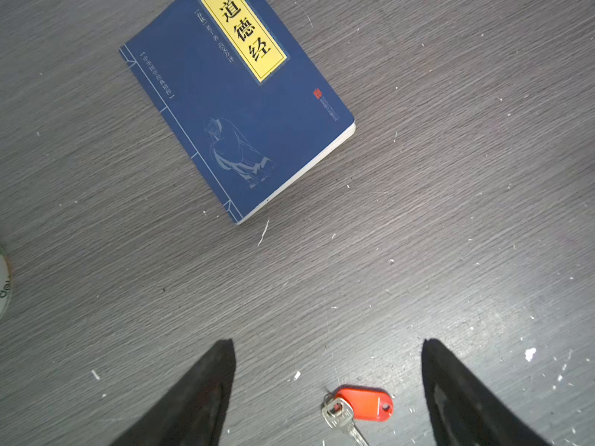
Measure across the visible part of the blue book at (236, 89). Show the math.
Real size ≈ 12.8 cm
Edges: (176, 135), (298, 44)
Size in pixels = √((298 - 176)² + (135 - 44)²) = 152 px
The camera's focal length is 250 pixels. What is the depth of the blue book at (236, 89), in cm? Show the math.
Depth = focal length · real size / size in pixels = 250 · 12.8 / 152 = 21.1 cm
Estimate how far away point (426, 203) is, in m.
0.216
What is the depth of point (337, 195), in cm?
22.0
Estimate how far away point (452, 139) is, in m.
0.219
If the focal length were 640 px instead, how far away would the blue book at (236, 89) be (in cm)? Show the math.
Depth = focal length · real size / size in pixels = 640 · 12.8 / 152 = 53.9 cm
